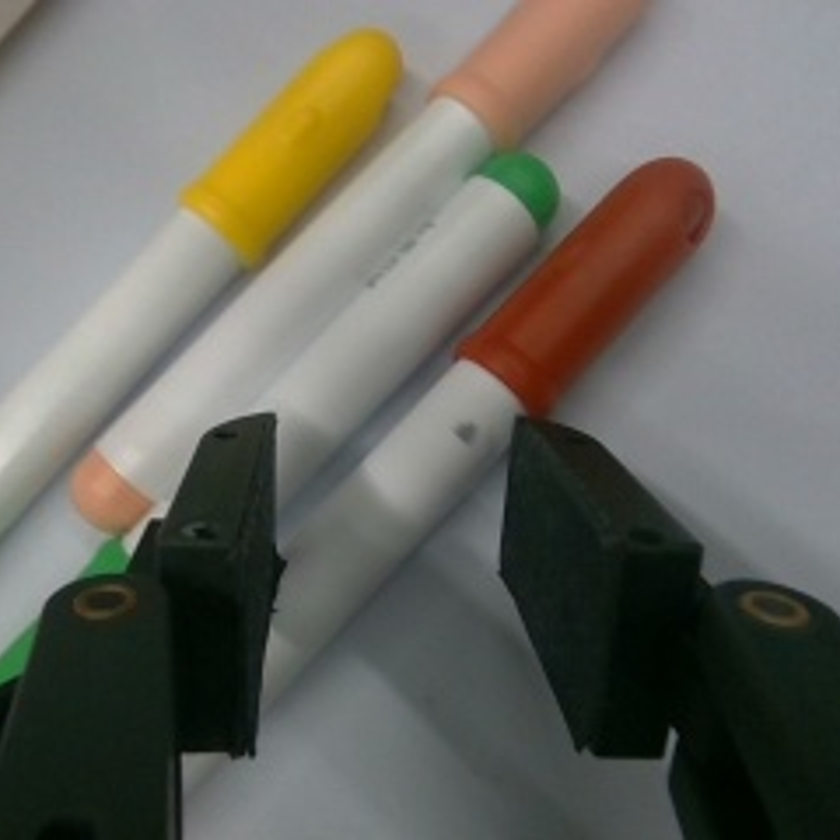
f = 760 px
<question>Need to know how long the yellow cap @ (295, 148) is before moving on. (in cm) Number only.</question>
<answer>4.5</answer>
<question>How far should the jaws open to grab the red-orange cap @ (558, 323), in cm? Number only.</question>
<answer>1.5</answer>
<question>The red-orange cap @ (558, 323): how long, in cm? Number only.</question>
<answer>4.6</answer>
